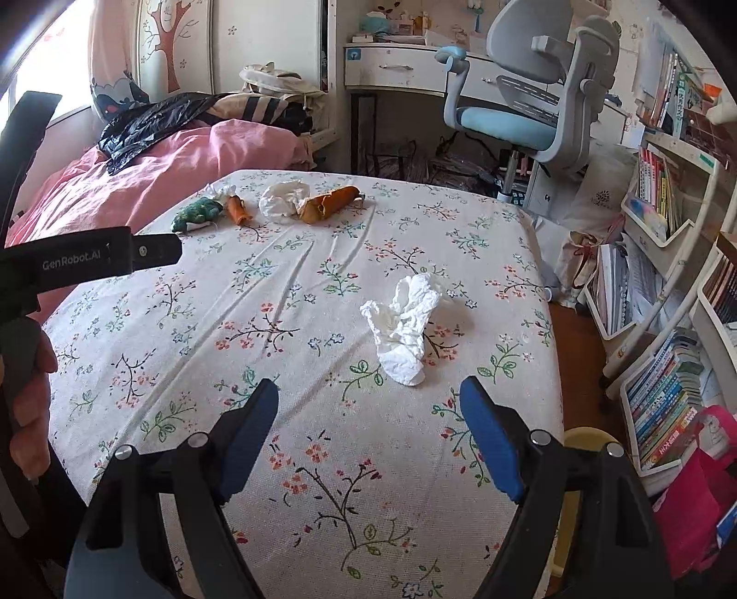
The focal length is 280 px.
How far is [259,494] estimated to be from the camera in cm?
10.8

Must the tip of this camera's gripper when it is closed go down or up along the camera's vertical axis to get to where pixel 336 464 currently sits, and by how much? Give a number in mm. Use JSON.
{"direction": "down", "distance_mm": 39}

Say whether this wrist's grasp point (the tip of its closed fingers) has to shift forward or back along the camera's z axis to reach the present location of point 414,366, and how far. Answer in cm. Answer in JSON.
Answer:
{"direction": "forward", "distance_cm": 2.7}

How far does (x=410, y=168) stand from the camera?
1306 millimetres

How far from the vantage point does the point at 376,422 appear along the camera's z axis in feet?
0.46

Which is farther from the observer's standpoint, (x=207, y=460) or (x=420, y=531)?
(x=420, y=531)

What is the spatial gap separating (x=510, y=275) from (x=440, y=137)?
59.03 inches

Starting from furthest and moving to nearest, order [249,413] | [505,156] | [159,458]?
[505,156] > [249,413] > [159,458]

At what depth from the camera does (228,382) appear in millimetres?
155

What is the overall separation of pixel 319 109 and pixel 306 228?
922mm

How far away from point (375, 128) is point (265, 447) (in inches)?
68.93

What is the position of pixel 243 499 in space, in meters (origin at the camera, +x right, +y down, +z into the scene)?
(-0.060, 0.091, 0.105)

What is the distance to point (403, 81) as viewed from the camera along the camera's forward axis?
0.84 m

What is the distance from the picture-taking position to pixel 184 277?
23.1 cm

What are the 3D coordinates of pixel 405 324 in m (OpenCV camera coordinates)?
(0.025, 0.010, 0.191)

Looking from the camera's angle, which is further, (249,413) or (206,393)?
(206,393)

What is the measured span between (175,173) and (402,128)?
1.42 meters

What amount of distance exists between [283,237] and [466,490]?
27.1cm

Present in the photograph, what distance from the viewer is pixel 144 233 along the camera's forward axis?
0.29 m

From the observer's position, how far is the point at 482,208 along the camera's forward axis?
336mm

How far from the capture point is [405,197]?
1.159 ft

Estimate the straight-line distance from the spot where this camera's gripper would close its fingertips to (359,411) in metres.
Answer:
0.03

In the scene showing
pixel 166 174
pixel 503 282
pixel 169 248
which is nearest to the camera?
pixel 169 248

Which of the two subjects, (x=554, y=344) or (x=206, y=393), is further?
(x=554, y=344)

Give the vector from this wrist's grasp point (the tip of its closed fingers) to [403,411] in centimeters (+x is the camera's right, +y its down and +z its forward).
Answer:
(1.8, 1.8, 1.6)

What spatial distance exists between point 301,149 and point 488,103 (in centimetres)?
77.4

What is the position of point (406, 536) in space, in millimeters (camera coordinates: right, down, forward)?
(17, 100, 96)
